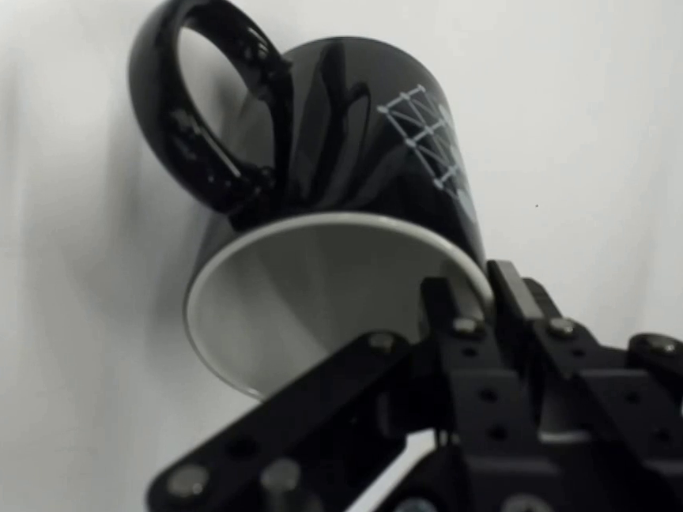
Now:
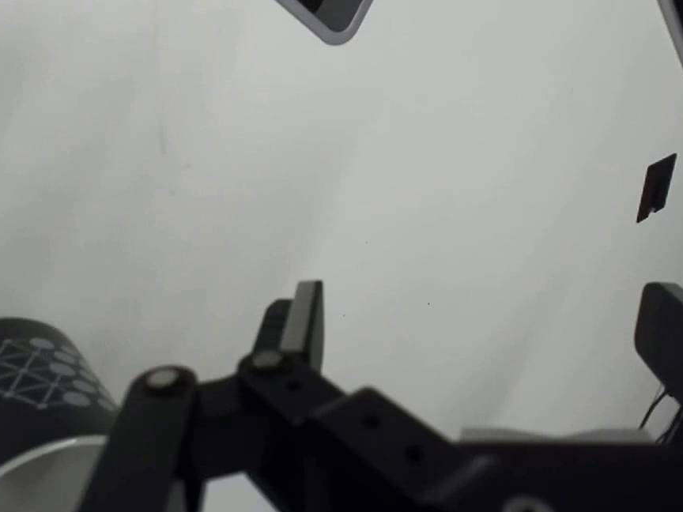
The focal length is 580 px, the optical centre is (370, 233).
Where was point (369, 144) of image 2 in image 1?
[406, 27]
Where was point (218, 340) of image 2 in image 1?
hidden
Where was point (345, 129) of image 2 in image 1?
[368, 15]
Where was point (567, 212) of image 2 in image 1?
[660, 36]
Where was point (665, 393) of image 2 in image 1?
out of view
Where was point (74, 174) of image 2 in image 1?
[33, 199]
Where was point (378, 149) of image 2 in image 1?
[419, 30]
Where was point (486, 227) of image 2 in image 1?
[575, 86]
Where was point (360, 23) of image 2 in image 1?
out of view
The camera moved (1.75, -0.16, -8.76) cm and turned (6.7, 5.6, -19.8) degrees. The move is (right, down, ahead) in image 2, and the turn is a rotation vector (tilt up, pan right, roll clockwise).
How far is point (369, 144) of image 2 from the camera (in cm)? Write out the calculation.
In image 1: (406, 27)
Lens distortion: small
Corrected for the turn = (406, 27) rotated by (-6.7, -5.6, 19.8) degrees = (404, 114)
Parallax in x = 404 − 369 = 35 px
Pixels from centre = 404 − 370 = 34 px
Depth = (focal length × move right − pixels from centre × move ahead) / parallax = (580 × 1.75 − 34 × (-8.76)) / 35 = (1015 − (-297.84)) / 35 = 1312.84 / 35 = 37.5 cm
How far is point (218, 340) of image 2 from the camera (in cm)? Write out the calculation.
In image 1: hidden, so can't triangulate
Depth by eye ≈ 33.8 cm
